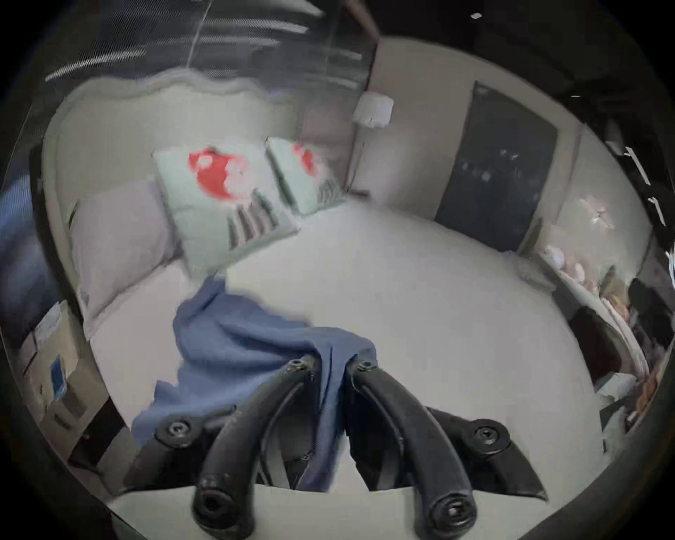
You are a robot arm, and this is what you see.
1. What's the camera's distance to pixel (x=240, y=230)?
Around 49.4 cm
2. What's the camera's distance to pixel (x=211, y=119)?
Around 61.0 cm
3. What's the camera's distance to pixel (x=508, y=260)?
Around 99.5 cm
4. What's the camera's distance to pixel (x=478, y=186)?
Around 209.5 cm
